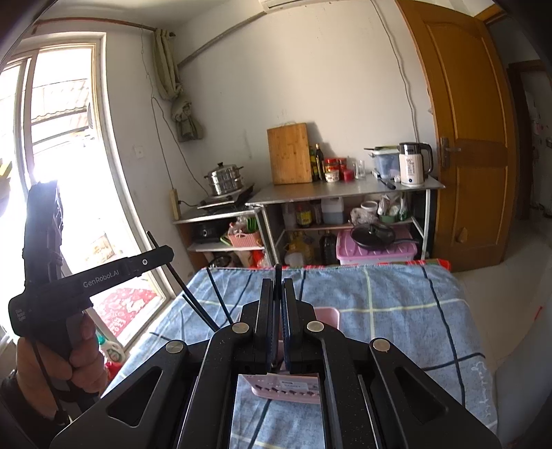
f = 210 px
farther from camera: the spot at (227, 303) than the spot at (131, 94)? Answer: No
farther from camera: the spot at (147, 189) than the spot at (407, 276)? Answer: Yes
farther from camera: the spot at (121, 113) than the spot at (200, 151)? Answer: No
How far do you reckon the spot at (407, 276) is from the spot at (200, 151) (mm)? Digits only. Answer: 1827
